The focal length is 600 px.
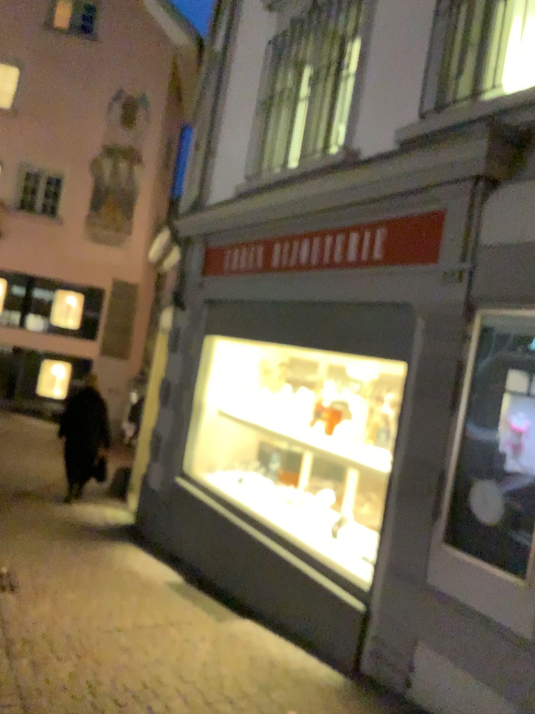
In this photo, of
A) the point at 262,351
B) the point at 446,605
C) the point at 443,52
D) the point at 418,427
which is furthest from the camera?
the point at 262,351

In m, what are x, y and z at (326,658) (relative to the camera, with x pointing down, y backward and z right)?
(1.71, -3.34, 0.33)

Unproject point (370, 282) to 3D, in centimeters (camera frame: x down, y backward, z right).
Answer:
(-40, -358, 62)

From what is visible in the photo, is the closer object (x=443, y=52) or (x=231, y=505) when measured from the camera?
(x=443, y=52)

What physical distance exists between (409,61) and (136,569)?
159 inches

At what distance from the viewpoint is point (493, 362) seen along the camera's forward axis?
278 centimetres

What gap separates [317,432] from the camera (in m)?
4.89

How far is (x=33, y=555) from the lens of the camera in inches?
176

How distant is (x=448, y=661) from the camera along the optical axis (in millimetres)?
2699

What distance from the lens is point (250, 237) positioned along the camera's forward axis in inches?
193

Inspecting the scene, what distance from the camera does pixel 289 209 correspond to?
411 centimetres

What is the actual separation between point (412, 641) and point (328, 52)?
3.86 m

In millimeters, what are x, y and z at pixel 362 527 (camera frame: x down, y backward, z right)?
(1228, -4160, 661)

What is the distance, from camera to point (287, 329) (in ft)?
14.3

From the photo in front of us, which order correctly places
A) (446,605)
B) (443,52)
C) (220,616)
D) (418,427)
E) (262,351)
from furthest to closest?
(262,351) → (220,616) → (443,52) → (418,427) → (446,605)

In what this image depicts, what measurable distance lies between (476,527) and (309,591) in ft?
4.12

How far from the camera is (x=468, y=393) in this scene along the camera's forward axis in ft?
9.42

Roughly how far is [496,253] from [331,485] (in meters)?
2.37

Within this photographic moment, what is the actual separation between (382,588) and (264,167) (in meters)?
3.09

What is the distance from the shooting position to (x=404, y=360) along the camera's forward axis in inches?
130

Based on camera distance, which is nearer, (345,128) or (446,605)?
(446,605)

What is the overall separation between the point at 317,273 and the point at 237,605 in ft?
7.69
